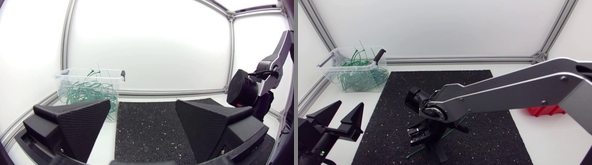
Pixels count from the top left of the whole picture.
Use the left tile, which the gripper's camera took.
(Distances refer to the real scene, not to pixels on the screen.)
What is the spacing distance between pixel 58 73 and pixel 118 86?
278 mm

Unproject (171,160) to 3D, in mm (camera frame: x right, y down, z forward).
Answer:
(70, 210, 185)

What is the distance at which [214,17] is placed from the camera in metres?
0.636

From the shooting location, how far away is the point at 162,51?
630 mm

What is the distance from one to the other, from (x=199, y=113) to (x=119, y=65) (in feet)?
1.898

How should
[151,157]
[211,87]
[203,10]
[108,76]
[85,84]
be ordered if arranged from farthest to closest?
[211,87]
[203,10]
[108,76]
[85,84]
[151,157]

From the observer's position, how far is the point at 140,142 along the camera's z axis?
0.253m

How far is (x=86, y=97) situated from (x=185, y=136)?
352 mm

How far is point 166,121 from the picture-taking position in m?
0.367

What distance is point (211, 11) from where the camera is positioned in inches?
24.45

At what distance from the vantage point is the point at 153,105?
0.499m

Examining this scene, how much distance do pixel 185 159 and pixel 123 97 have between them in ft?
1.556

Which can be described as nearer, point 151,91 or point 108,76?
point 108,76

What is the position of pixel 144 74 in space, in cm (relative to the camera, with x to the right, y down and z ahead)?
(1.1, -0.5, 64.0)

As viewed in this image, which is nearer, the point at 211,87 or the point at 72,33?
the point at 72,33

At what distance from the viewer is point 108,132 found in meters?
0.290

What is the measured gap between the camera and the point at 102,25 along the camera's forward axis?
0.541 metres

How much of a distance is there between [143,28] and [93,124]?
1.991 feet

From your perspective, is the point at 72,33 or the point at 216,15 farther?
the point at 216,15

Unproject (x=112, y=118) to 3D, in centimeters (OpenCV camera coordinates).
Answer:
(-11.1, 15.9, 34.5)

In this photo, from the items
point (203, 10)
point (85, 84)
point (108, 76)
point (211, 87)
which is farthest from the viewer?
point (211, 87)

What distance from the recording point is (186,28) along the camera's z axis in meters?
0.621

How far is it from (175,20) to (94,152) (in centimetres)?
77.4
